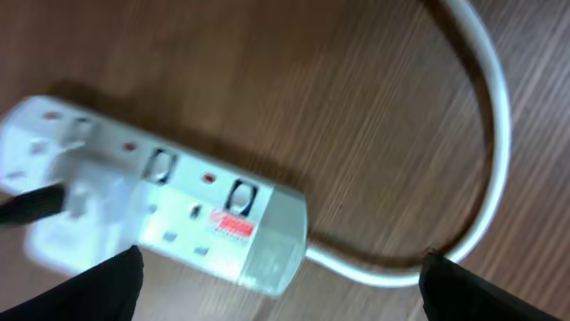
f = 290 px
Query: Question for the scene: gripper goes 9cm ahead in its facing direction — is the blurred white adapter at (75, 239) still beyond it? True or false?
Result: false
Query: Where's the socket at (178, 201) relative to the claw, left or right?
Result: left
Query: Left/right offset of the blurred white adapter at (75, 239) with respect to the end effector, in cm? Just the number. Positive means right.
Result: -11.1
Query: How much further along its pointing direction must the tool tip go to reach the level of the socket at (178, 201), in cm? Just the number.
Result: 8.1
